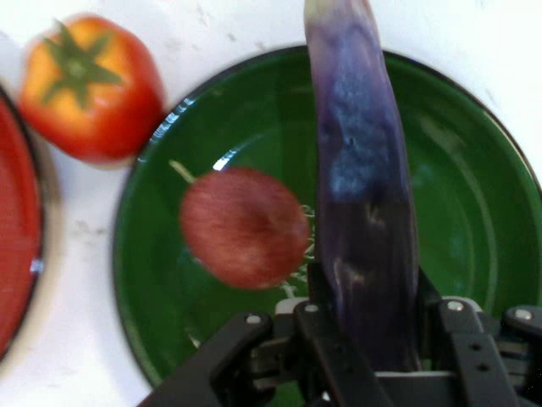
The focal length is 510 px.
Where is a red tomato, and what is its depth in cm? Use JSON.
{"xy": [93, 95], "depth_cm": 25.0}
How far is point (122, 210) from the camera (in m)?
0.272
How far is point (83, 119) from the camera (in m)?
0.252
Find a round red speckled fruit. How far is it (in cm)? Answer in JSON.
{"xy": [246, 226], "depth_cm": 24.0}
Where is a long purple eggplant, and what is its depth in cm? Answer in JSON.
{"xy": [366, 220], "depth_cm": 15.7}
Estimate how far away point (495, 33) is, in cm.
30.0
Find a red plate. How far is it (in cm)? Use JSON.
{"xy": [21, 216], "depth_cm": 29.8}
